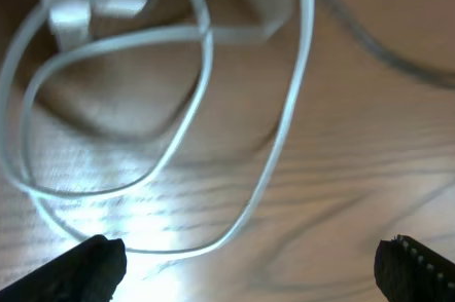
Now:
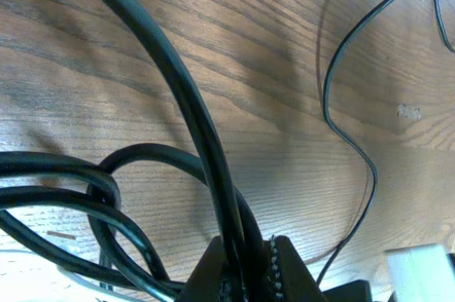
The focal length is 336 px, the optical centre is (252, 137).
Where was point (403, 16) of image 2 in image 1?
out of view
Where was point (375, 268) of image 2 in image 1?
out of view
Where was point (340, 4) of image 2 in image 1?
out of view
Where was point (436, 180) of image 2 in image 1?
out of view
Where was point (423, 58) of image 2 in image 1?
out of view
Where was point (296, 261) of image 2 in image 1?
on the gripper
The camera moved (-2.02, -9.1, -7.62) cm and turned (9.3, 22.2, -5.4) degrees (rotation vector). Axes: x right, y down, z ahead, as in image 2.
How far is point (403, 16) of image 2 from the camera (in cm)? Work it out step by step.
Match in image 1: out of view, so can't triangulate
Estimated depth ≈ 36.4 cm
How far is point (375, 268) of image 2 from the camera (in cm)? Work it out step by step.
Match in image 1: out of view, so can't triangulate
Estimated depth ≈ 49.7 cm
